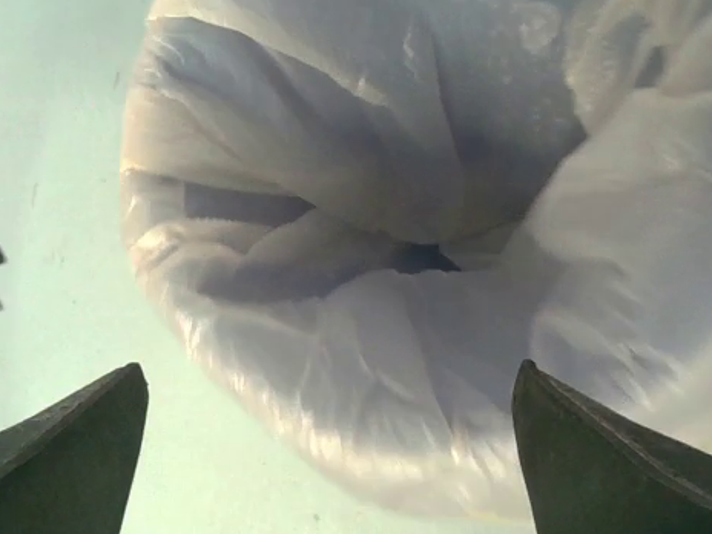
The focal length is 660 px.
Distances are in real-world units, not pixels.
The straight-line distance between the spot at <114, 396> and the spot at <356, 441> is 11.9 centimetres.
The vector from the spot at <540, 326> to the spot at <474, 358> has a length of 2.8 centimetres.
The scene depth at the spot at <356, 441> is 22.8 centimetres.
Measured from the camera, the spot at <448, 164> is 42.5 centimetres away.
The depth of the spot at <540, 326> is 25.2 centimetres.
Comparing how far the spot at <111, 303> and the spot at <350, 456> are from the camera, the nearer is the spot at <350, 456>.
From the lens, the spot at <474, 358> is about 25.5 centimetres away.
